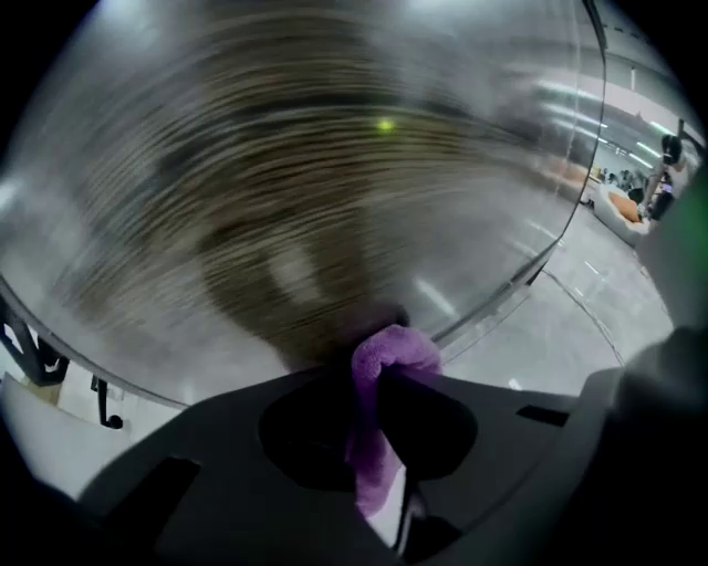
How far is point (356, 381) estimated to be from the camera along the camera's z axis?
0.288 feet

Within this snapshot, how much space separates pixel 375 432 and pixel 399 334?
0.068 m

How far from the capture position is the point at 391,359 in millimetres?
90

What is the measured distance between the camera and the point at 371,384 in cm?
8.6

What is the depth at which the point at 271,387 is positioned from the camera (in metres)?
0.063

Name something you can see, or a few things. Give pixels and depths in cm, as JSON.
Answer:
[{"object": "cloth", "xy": [391, 357], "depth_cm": 9.1}]

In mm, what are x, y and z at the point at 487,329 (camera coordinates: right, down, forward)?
(340, 126, 361)

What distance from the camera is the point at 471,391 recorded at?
2.13 inches

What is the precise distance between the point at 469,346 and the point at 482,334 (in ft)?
0.186

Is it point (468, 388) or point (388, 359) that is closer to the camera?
point (468, 388)

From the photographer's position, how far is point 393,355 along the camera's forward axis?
91 mm

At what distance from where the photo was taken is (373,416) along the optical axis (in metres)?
0.087

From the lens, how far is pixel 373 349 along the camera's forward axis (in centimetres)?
9.2

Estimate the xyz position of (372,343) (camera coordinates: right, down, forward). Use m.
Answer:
(0.009, 0.036, 0.094)

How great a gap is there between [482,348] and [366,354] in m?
0.411
